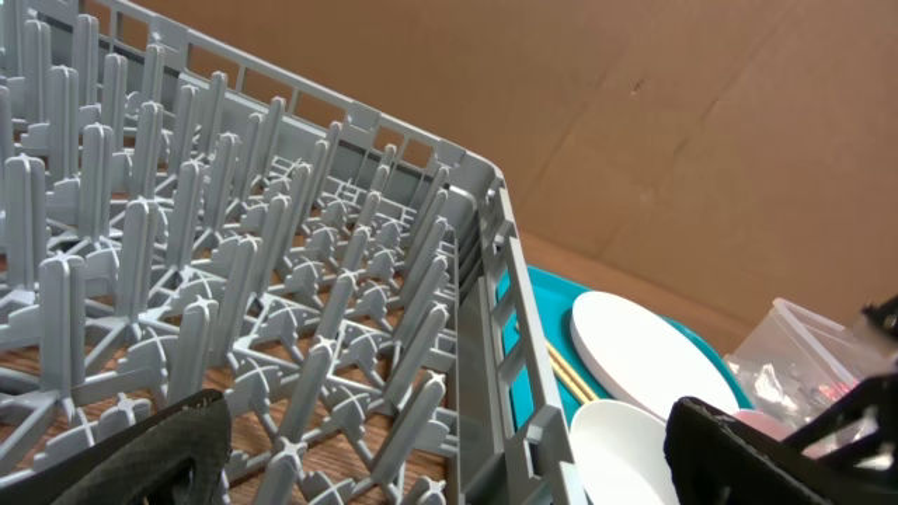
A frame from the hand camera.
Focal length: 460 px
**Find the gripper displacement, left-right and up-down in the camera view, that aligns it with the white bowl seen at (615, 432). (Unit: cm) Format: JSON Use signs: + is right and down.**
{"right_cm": 11.8, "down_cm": 18.7}

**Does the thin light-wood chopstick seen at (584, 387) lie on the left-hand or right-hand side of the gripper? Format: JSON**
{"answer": "right"}

